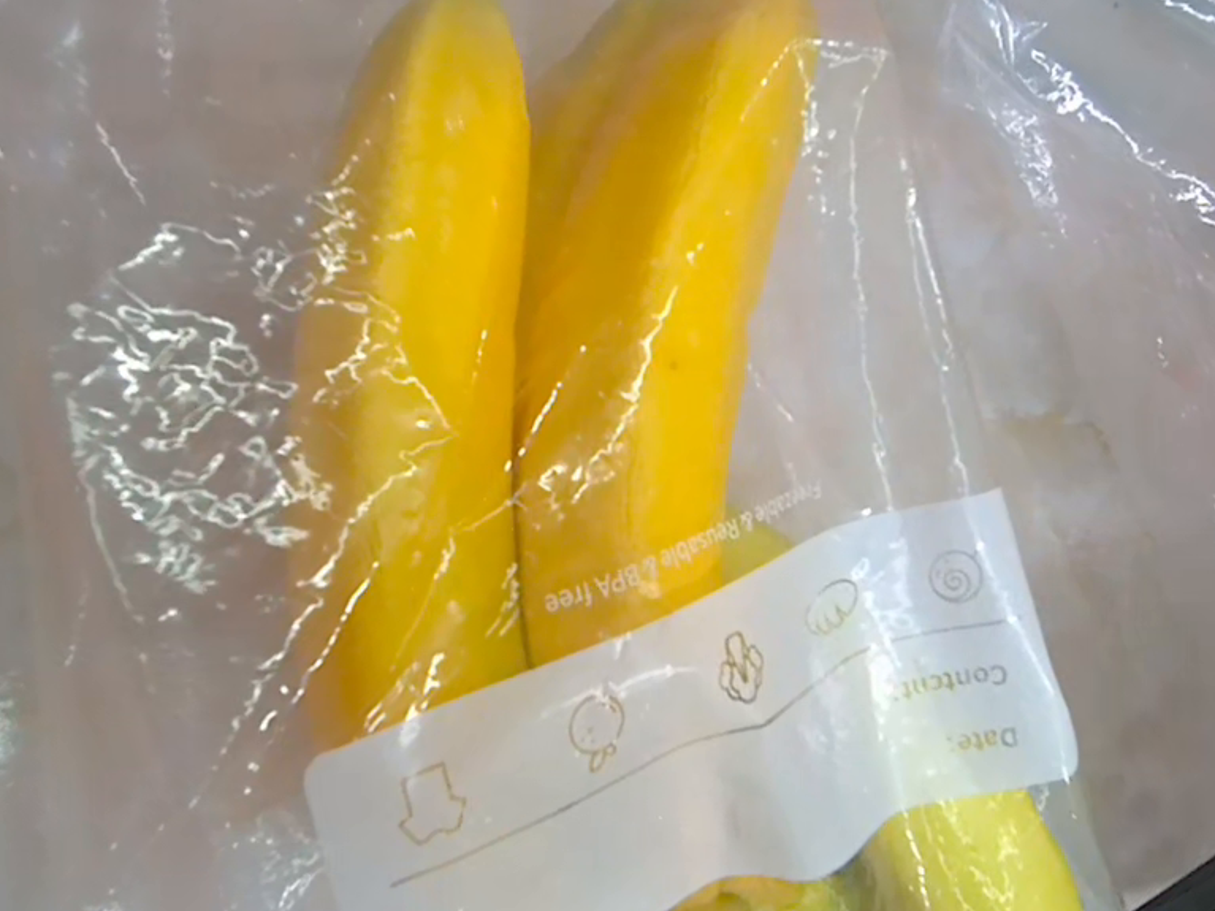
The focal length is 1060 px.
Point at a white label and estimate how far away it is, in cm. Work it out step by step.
Pixel: (672, 758)
Edge pixels: (630, 632), (733, 878)
Size in the image = sqrt((733 - 630)^2 + (878 - 632)^2) = 267 px
True size: about 4.0 cm
Depth = focal length * true size / size in the image = 1060 * 4.0 / 267 = 15.9 cm
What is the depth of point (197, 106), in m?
0.26
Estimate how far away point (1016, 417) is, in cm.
35.6
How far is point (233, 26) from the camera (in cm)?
26.9
